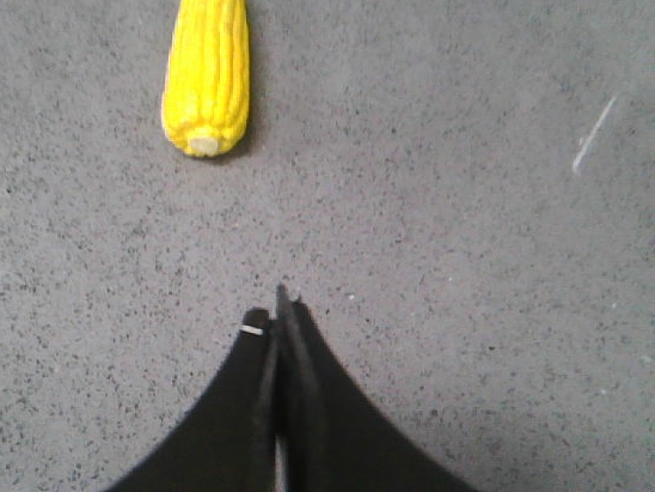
Query: how should u move the fingers to reach the bright yellow corn cob located at (204, 102) (side, height, depth)
Report lengths in m. No need to be exact. Use a full sentence.
Result: From the current fingertip position, the bright yellow corn cob located at (204, 102) is reached by moving 0.04 metres to the left, 0.00 metres up and 0.23 metres forward.
